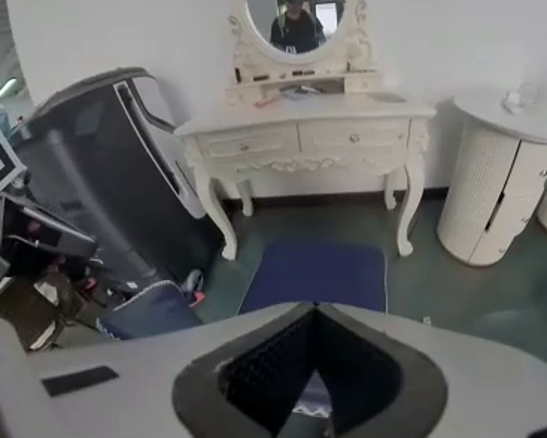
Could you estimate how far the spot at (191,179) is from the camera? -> It's 1.168 metres away.
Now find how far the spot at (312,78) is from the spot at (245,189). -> roughly 0.805 metres
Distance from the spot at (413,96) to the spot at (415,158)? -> Close to 0.448 metres.
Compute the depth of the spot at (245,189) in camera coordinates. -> 1.456 metres from the camera.
